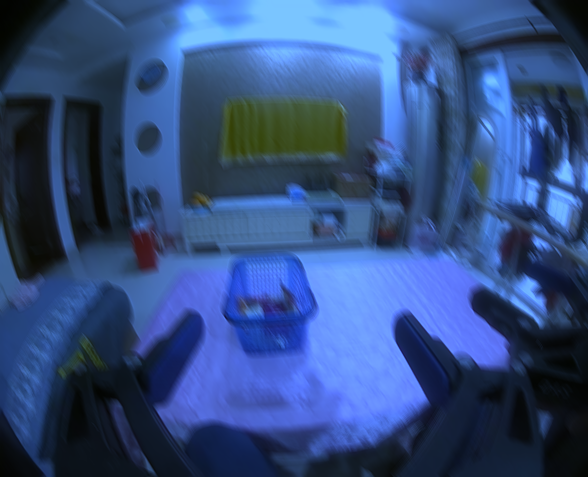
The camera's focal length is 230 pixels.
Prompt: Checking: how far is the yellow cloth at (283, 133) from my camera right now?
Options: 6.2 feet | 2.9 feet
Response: 6.2 feet

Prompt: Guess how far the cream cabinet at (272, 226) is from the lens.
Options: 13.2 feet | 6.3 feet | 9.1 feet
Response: 6.3 feet

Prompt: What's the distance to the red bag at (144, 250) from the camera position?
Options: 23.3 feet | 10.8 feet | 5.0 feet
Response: 5.0 feet

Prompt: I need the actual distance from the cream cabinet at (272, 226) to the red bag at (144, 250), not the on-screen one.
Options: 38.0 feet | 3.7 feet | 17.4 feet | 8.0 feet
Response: 3.7 feet

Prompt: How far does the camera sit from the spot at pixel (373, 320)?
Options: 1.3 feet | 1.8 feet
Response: 1.8 feet

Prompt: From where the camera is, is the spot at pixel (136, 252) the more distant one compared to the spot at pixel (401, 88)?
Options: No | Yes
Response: No

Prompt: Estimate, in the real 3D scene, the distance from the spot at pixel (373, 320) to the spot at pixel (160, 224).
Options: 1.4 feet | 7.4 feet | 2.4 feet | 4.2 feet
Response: 7.4 feet

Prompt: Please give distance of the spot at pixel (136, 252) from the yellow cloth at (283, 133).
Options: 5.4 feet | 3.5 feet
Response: 5.4 feet

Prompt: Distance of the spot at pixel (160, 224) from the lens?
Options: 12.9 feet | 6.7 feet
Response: 6.7 feet

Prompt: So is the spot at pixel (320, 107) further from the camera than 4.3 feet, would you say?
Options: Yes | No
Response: Yes

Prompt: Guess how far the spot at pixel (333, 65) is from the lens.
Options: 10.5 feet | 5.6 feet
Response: 5.6 feet

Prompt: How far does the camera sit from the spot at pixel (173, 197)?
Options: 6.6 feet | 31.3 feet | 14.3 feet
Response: 6.6 feet

